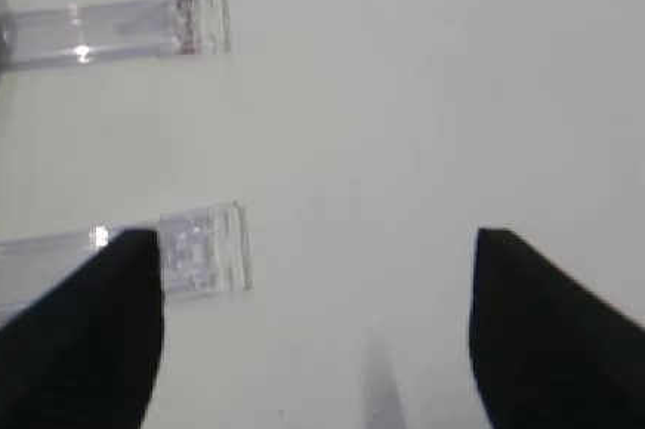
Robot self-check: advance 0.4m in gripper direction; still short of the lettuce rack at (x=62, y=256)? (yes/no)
no
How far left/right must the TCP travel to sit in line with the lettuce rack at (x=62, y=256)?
About 0.111m left, I think.
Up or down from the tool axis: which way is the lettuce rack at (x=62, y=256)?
You'd move down.
